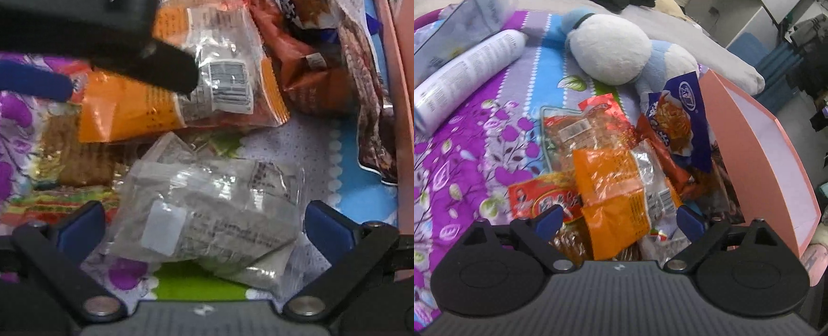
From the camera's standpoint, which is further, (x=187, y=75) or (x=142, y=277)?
(x=142, y=277)

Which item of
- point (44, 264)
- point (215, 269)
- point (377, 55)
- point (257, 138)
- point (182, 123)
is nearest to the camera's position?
point (44, 264)

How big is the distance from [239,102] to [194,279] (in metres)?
0.095

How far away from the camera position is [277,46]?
0.651 ft

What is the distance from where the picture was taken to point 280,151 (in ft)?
0.674

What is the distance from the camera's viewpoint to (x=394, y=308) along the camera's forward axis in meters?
0.054

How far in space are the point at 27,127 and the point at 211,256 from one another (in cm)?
15.8

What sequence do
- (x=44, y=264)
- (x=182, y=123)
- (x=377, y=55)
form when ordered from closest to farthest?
(x=44, y=264), (x=182, y=123), (x=377, y=55)

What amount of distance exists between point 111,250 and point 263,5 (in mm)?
185

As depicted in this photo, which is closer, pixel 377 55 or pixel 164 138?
pixel 164 138

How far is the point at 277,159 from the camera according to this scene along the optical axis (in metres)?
0.203

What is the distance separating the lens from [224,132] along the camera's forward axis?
0.203 metres

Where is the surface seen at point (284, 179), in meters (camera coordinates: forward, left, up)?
(0.175, -0.039, -0.006)

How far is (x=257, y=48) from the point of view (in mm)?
203

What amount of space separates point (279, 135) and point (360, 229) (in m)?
0.122

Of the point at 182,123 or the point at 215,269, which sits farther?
the point at 182,123

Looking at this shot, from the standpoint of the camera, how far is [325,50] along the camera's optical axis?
193mm

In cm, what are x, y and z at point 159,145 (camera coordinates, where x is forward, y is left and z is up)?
(17.3, 2.3, 1.1)

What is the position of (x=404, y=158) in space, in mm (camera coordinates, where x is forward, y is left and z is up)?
(177, -112, 2)

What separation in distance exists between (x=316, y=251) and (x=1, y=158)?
0.198m

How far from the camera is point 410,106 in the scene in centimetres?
17.8

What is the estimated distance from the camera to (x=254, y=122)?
0.191m

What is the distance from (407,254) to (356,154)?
127 millimetres
